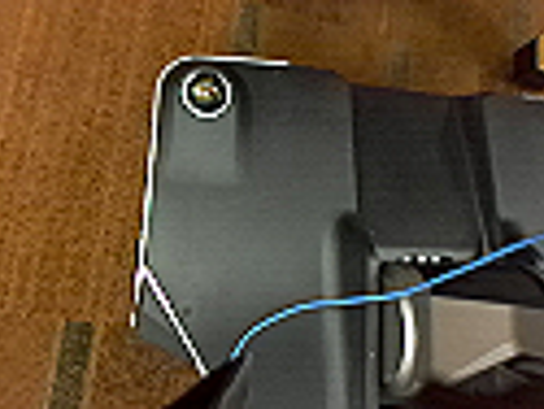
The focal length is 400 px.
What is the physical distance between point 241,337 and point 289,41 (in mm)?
599

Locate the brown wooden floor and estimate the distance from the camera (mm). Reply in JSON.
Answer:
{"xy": [36, 163], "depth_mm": 691}

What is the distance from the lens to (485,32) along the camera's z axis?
2.825 feet

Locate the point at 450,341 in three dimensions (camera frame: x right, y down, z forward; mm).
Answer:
(143, 110, 305)

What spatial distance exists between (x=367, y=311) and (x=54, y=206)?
555 millimetres

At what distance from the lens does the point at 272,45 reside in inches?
30.50

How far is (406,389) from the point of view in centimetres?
35.0

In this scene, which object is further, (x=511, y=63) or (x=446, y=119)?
(x=511, y=63)

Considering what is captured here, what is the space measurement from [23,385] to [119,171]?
1.201ft

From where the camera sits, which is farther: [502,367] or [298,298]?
[298,298]

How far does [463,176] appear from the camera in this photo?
0.51 meters

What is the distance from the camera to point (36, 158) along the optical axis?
69.2 centimetres

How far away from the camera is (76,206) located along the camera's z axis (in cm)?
69.0

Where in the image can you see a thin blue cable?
(507, 250)

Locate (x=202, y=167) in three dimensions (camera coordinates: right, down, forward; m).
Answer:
(-0.074, -0.040, 0.434)

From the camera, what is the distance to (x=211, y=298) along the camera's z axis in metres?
0.41

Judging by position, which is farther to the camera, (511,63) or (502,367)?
(511,63)

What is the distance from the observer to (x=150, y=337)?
41.6 cm

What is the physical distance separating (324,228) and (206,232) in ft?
0.41
